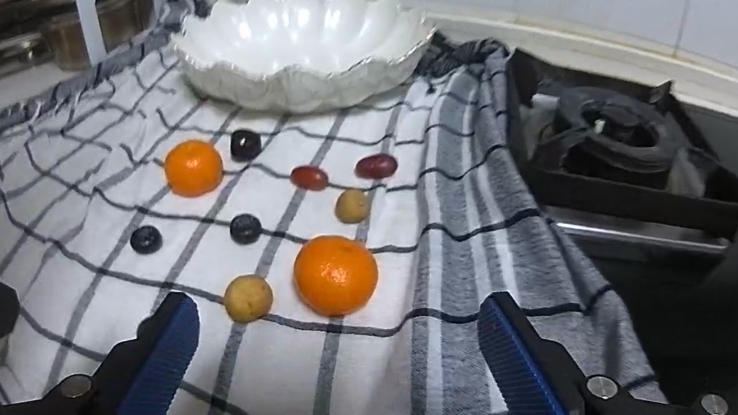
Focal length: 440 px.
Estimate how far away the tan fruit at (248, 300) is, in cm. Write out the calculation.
Real span ≈ 2.6 cm
Edges: (233, 280), (262, 317)
Apparent span = √((262 - 233)² + (317 - 280)²) = 47 px
Depth = focal length × real span / apparent span = 440 × 2.6 / 47 = 24.3 cm
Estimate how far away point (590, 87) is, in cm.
36.5
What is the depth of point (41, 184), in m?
0.341
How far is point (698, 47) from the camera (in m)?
0.454
